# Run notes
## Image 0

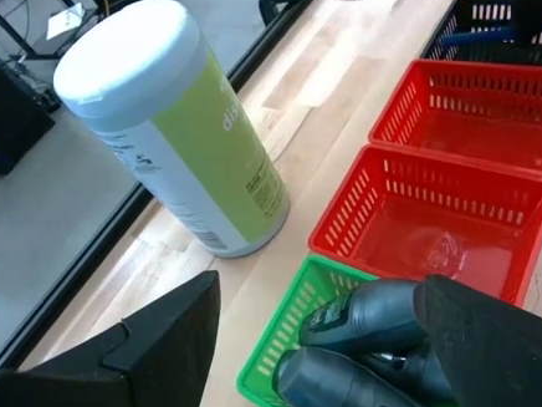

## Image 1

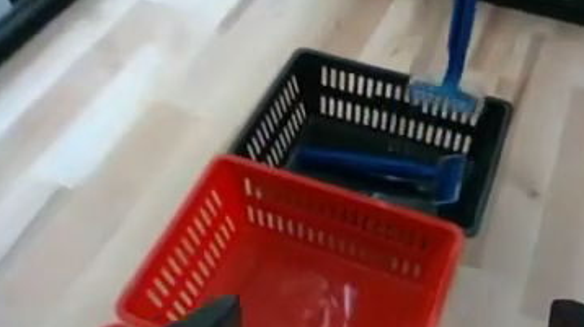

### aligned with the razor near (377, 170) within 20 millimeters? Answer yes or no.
no

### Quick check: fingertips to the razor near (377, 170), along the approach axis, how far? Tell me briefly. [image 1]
That'd be 257 millimeters.

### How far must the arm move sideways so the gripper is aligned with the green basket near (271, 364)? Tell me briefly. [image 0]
Maybe 21 millimeters to the left.

